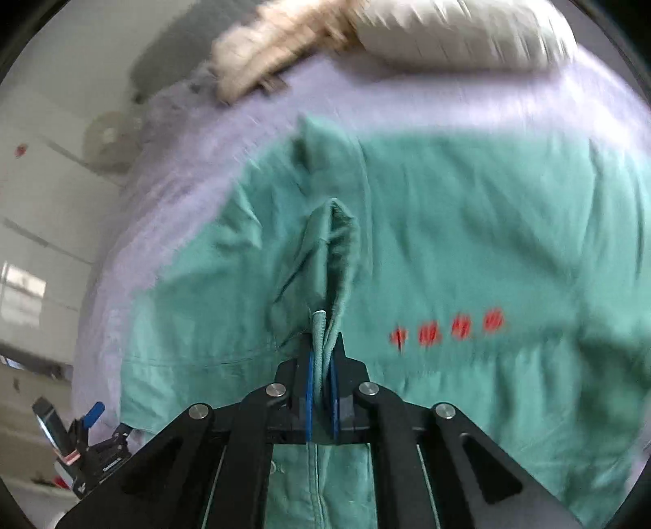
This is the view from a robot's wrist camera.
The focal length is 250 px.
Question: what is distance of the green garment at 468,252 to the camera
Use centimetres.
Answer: 14.1 cm

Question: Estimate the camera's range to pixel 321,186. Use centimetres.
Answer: 20.3 cm

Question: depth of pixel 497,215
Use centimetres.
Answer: 13.2 cm

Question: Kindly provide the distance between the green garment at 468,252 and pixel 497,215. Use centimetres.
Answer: 3.5 cm

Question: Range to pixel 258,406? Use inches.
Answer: 2.7 in

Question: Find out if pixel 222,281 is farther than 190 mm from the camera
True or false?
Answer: true

